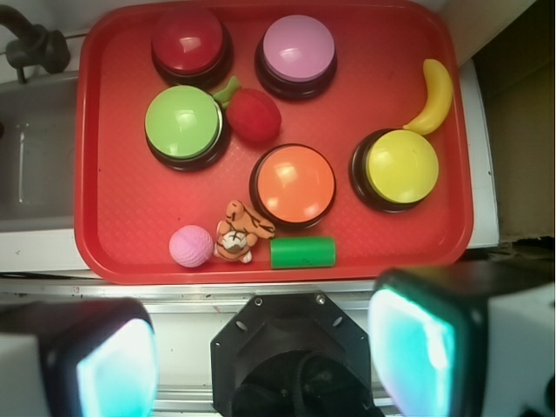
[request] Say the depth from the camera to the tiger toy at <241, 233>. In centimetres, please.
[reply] 27.2
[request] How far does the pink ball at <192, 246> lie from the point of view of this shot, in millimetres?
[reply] 264
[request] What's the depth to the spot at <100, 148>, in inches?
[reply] 12.0
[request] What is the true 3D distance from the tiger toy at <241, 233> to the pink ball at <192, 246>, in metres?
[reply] 0.046
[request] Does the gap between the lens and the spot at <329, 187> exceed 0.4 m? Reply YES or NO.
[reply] NO
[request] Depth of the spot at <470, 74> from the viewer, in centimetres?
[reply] 30.8
